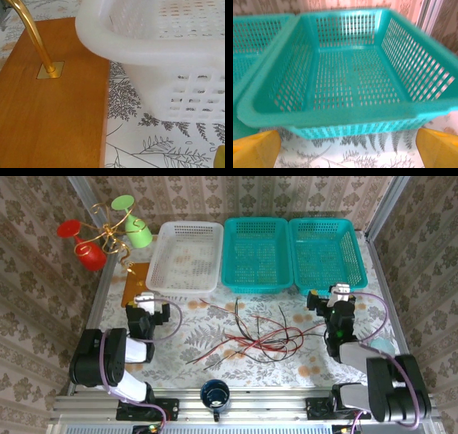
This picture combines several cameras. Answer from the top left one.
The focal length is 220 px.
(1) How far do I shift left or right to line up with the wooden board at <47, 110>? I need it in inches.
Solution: 1.9 inches left
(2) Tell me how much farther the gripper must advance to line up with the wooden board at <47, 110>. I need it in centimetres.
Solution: about 8.8 centimetres
